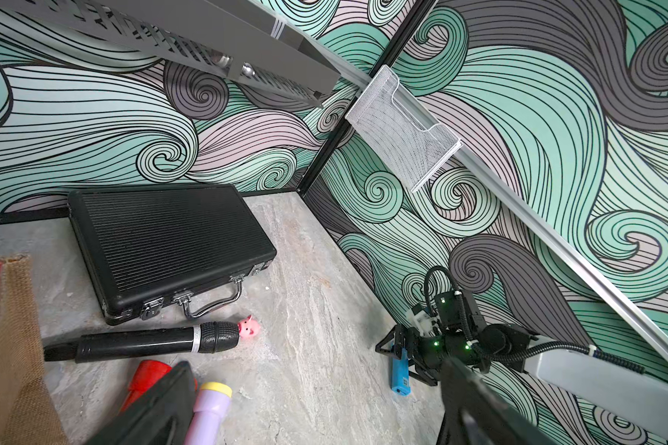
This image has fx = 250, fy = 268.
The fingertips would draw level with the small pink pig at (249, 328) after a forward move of 0.253 metres.
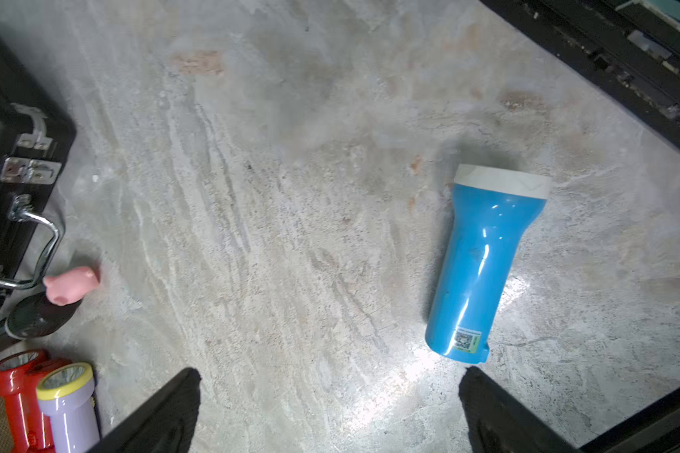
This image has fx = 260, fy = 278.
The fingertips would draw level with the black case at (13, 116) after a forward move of 0.191 metres.
